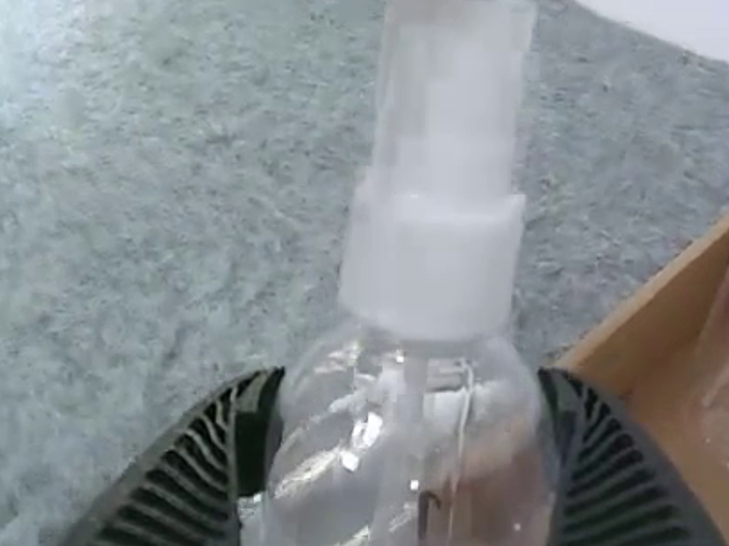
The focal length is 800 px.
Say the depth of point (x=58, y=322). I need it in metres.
It's 0.326 metres away.

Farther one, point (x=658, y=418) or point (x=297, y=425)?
Point (x=658, y=418) is farther.

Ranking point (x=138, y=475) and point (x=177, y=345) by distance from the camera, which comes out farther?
I think point (x=177, y=345).

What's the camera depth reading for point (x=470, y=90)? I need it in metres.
Roughly 0.101 metres.

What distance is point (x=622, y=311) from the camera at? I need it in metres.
0.252 metres from the camera.

